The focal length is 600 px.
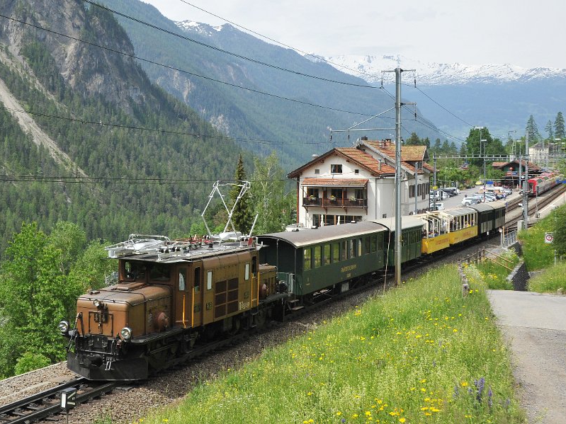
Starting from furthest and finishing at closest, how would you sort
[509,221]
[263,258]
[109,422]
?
[509,221] → [263,258] → [109,422]

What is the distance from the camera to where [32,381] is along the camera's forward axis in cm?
1597

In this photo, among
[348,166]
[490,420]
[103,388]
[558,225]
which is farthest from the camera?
[348,166]

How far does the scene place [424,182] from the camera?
231 ft

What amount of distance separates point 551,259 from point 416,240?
1653 centimetres

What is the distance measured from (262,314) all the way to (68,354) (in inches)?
301

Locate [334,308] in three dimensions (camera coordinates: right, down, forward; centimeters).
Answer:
(215, 401, 2516)

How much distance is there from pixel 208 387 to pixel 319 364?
8.84ft

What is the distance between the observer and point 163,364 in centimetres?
1656

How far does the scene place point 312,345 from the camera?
54.8 feet

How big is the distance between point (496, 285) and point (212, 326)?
1486cm

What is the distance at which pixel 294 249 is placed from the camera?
918 inches

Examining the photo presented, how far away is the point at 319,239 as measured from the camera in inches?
985

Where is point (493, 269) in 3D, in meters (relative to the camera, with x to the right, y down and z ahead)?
(11.43, 3.12, 32.98)

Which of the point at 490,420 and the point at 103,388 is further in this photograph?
the point at 103,388

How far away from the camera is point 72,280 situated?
4784cm

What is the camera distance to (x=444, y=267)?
108 ft

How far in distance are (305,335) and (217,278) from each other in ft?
12.5

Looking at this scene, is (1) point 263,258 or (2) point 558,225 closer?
(1) point 263,258

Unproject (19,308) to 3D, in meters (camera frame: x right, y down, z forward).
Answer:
(-20.60, 7.59, 46.73)

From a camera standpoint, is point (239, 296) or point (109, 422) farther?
point (239, 296)

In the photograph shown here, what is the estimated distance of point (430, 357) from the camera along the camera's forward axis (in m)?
12.2

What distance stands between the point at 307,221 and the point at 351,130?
100.0 ft
